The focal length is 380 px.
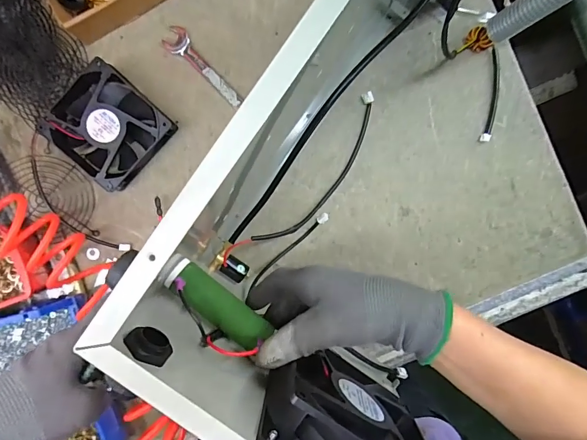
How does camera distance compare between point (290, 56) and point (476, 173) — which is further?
point (476, 173)

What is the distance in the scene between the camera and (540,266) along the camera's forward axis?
20.20 inches

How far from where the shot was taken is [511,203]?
511mm

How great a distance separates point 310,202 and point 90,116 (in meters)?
0.296

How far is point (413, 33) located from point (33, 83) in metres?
0.503

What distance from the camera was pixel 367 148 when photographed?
1.673ft

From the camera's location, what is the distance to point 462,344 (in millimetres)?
267

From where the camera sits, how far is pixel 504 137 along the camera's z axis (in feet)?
1.656

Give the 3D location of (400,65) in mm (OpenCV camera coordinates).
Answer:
(142, -204, 501)

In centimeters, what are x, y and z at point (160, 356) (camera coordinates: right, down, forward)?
(-8.2, 8.5, 23.5)

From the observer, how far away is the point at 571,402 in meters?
0.240

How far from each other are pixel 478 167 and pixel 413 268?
161mm

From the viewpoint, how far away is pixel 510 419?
0.275m

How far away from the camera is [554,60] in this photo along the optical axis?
27.64 inches

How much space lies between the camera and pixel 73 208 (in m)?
0.504

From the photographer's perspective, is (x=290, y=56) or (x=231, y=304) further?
(x=231, y=304)

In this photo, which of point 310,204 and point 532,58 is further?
point 532,58

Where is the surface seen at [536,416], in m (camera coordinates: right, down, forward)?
(0.166, 0.134, 0.259)

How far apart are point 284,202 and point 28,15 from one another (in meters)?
0.411

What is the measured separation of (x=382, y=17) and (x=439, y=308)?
15.96 inches

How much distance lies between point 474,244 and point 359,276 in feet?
1.017

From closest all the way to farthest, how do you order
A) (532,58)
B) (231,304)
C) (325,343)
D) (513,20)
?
(325,343), (231,304), (513,20), (532,58)

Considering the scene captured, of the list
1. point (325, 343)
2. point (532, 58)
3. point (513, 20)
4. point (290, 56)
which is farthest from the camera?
point (532, 58)
